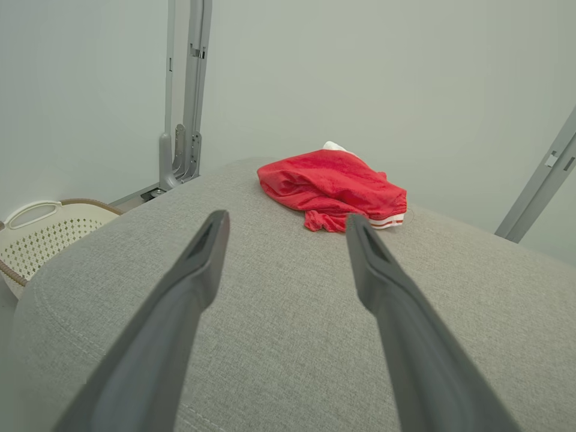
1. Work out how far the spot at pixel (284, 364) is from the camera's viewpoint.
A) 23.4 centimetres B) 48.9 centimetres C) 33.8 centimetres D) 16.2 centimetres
A
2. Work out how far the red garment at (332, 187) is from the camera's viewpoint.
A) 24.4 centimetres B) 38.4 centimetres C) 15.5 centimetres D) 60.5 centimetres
B
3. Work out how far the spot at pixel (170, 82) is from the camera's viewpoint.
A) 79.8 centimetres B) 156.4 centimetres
A
